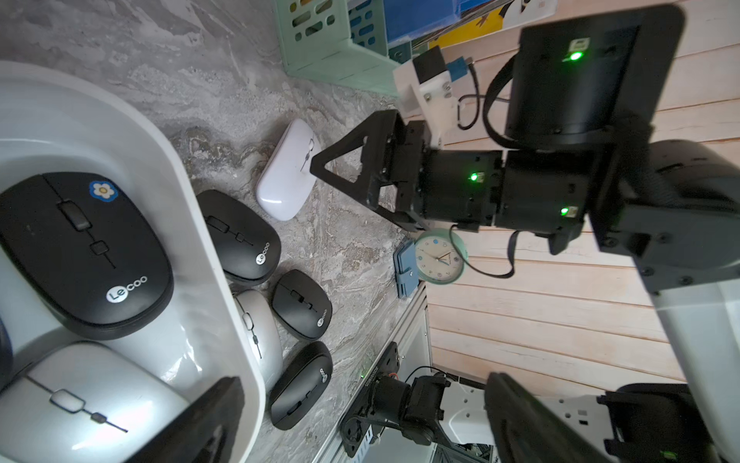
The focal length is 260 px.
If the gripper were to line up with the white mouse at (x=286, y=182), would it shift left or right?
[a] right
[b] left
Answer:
[b]
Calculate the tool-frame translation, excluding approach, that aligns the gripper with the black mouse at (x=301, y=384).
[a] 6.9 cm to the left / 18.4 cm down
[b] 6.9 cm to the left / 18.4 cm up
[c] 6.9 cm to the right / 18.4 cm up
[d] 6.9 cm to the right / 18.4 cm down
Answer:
[a]
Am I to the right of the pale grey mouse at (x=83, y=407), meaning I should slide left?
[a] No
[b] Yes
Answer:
[b]
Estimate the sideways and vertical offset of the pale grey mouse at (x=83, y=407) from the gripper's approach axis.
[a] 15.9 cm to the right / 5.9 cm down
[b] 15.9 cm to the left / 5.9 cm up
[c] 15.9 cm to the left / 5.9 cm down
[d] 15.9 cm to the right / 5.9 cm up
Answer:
[c]
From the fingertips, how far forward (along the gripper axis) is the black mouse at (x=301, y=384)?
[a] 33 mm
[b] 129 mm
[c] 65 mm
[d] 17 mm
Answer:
[b]
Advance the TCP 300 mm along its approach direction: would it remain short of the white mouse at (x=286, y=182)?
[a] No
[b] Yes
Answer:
[a]
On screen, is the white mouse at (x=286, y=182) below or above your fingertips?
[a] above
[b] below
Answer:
[a]
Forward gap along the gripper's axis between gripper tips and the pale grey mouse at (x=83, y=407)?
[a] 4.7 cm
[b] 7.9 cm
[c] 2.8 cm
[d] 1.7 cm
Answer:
[c]
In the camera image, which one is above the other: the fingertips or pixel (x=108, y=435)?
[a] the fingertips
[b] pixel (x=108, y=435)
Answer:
[a]
